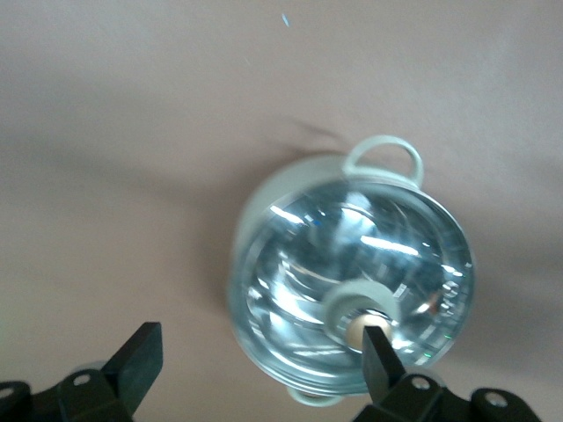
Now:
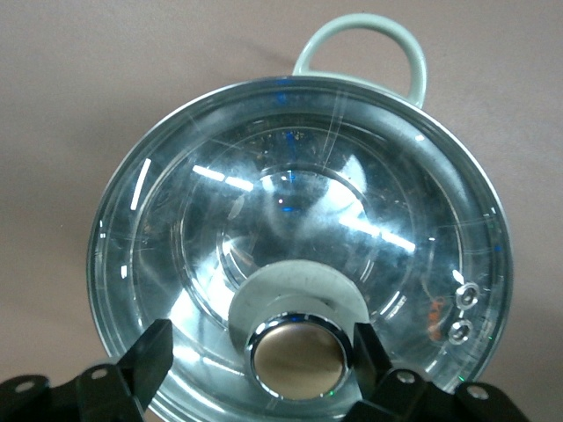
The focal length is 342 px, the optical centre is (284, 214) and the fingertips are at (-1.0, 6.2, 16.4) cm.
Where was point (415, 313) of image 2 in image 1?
[417, 299]
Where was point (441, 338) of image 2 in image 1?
[434, 313]
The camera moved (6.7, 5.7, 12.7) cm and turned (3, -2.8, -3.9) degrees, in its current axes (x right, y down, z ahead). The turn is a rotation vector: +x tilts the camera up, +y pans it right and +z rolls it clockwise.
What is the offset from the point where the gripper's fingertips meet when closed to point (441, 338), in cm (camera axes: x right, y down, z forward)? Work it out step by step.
Same point in image 1: (434, 313)
Lens distortion: small
Corrected for the turn = (434, 313) rotated by (-3, 2.8, 3.9) degrees = (449, 346)
Disparity in x = 449 - 441 = 8 px, too small to triangulate
Depth by eye ≈ 20.7 cm
Right of the camera = (x - centre x) * depth / focal length = (441 - 284) * 20.7 / 342 = 9.5 cm
Down from the camera = (y - centre y) * depth / focal length = (338 - 214) * 20.7 / 342 = 7.5 cm
From the fingertips = (right, down, depth) - fingertips = (9.5, 7.5, 20.7) - (-1.0, 6.2, 16.4) = (10.5, 1.3, 4.3) cm
Is that point where the fingertips would close? no
